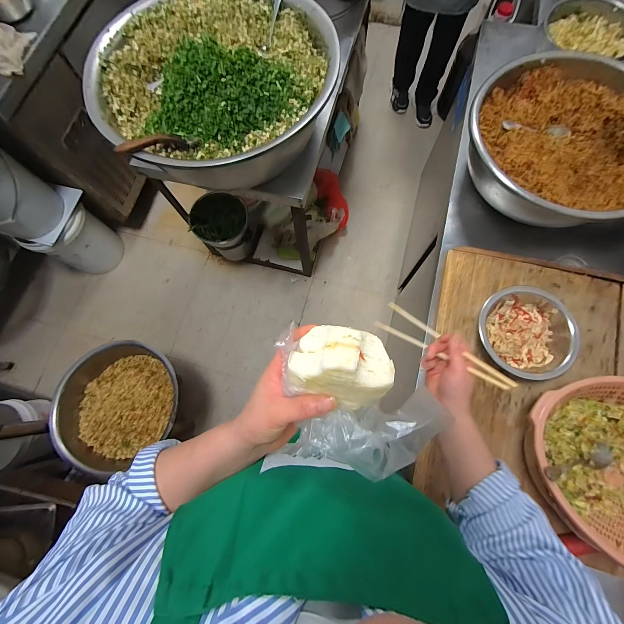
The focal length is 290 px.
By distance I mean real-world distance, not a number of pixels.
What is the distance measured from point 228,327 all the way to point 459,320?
1156 millimetres

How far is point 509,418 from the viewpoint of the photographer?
0.586 m

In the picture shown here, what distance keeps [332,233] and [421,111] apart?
0.972 metres

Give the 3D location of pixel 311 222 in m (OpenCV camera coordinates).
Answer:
(-0.003, -0.465, 1.496)

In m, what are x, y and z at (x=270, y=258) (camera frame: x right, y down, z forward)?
(-0.219, -0.285, 1.522)

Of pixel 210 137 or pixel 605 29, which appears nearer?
pixel 210 137

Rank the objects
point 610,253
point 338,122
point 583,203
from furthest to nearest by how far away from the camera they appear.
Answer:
point 338,122 → point 610,253 → point 583,203

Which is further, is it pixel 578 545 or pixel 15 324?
pixel 15 324

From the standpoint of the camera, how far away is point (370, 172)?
5.525 feet

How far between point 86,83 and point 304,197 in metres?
0.632

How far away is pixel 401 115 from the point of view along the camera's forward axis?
1786 mm

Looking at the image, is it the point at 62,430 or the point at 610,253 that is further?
the point at 62,430

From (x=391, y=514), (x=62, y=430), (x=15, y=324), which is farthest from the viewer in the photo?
(x=15, y=324)

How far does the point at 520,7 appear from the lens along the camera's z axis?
1.346 meters

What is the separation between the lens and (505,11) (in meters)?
1.319

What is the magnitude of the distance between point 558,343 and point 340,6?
4.569 feet

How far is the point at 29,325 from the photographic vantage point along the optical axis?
1.498 metres

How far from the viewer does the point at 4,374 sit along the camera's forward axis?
146.5 cm

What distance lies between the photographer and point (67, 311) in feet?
4.908

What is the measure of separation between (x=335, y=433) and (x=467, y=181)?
2.559ft

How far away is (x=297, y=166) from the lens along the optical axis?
3.126 feet

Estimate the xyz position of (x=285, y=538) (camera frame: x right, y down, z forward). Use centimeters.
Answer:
(-2.1, 17.6, 22.2)

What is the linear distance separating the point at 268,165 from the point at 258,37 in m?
0.406
